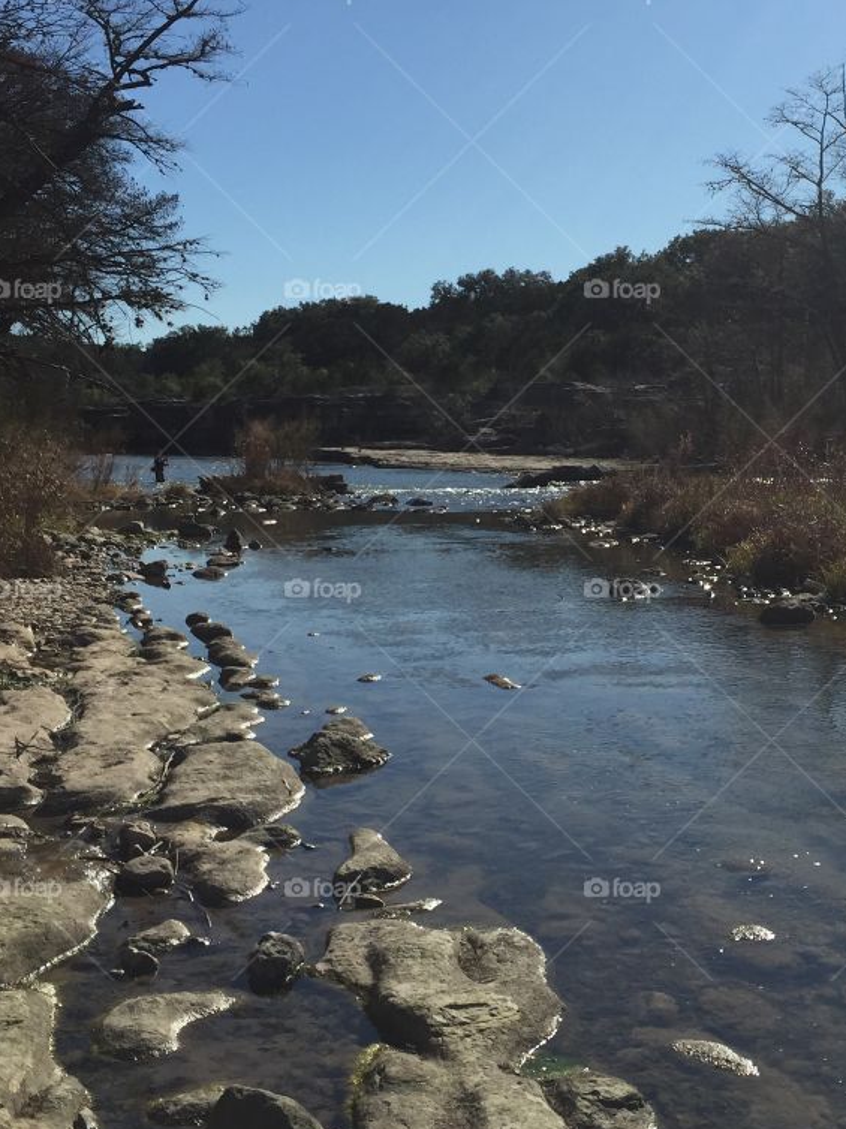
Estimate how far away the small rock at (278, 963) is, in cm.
402.0
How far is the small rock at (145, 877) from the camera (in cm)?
480.5
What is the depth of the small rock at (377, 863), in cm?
496.5
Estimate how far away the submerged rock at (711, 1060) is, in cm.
364.3
